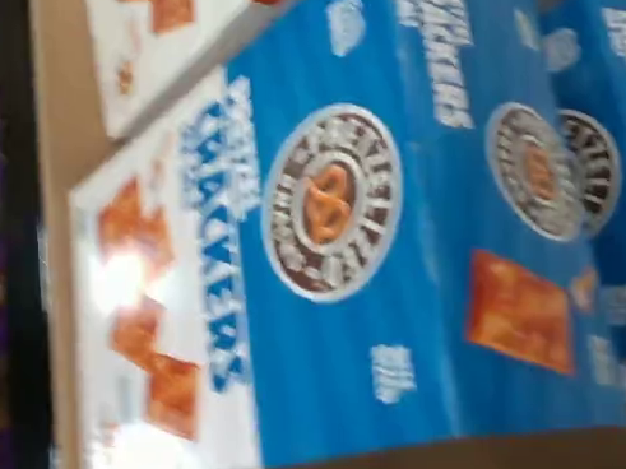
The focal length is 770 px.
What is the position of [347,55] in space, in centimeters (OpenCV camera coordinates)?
(1.0, -5.2, 22.3)

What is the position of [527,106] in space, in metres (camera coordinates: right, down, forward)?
(0.062, -0.037, 0.225)

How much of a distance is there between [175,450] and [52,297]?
0.117 m

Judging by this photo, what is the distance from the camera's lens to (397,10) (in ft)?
0.691

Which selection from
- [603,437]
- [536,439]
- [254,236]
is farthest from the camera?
[603,437]

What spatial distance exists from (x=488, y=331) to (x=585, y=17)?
163 millimetres

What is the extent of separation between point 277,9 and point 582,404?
0.603 feet

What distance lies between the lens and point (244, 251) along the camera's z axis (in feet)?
0.816

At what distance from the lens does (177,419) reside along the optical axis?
27.1cm

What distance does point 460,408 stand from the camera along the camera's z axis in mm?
176

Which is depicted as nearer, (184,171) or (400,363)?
(400,363)

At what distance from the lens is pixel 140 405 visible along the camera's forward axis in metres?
0.293

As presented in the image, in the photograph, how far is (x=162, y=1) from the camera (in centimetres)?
34.9

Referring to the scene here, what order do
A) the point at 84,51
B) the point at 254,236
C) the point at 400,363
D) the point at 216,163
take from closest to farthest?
the point at 400,363 → the point at 254,236 → the point at 216,163 → the point at 84,51

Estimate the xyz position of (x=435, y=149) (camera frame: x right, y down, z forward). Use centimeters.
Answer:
(3.2, -2.2, 19.9)

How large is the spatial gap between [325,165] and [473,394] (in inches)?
3.17

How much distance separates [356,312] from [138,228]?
134 millimetres

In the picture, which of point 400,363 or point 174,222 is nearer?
point 400,363

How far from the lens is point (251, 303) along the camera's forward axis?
242 millimetres

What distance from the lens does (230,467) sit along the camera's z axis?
0.800 ft

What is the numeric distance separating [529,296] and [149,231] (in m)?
0.159

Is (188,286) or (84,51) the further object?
(84,51)

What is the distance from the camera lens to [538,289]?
0.653ft
